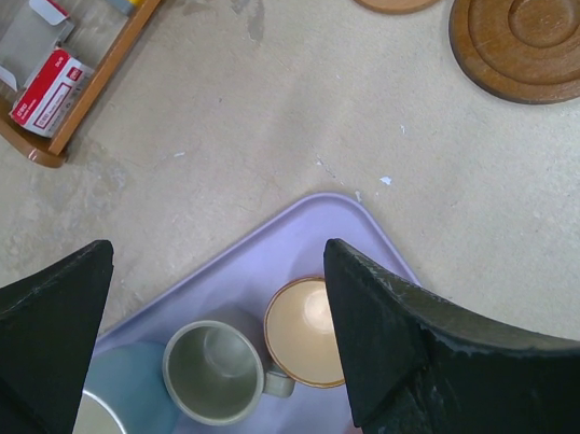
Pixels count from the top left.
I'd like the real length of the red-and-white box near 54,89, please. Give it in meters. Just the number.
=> 0.068
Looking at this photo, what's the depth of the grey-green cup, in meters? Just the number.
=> 0.308
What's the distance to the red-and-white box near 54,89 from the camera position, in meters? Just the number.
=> 0.324
